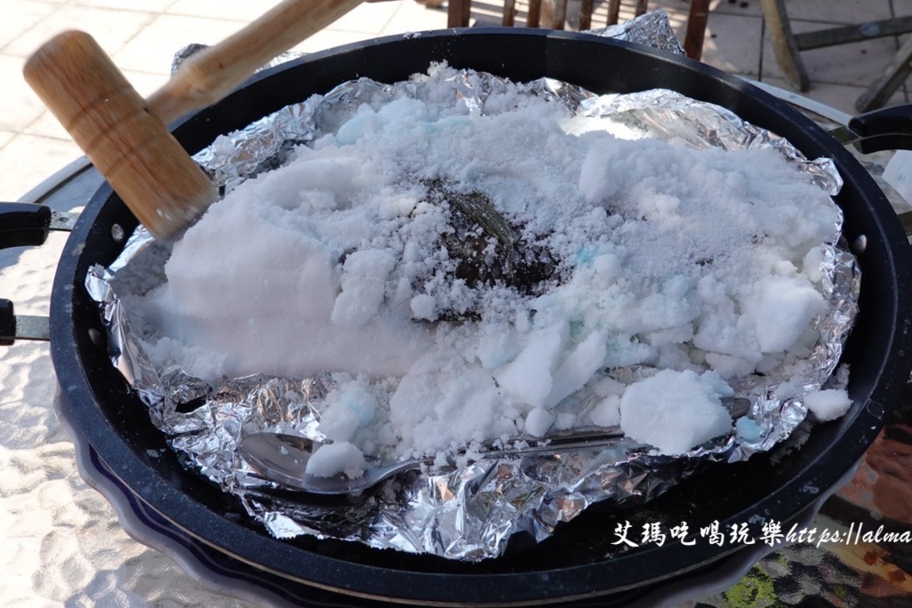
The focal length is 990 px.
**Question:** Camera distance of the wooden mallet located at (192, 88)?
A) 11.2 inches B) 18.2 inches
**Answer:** B)

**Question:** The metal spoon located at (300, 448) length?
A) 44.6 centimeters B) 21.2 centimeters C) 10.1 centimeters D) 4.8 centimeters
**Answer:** B)

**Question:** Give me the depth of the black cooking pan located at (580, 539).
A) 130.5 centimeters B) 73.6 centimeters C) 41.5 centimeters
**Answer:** C)

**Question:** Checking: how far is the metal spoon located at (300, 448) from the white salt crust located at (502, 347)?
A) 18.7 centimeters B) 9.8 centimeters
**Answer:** B)

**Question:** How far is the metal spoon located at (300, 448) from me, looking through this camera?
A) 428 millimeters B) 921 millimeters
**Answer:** A)

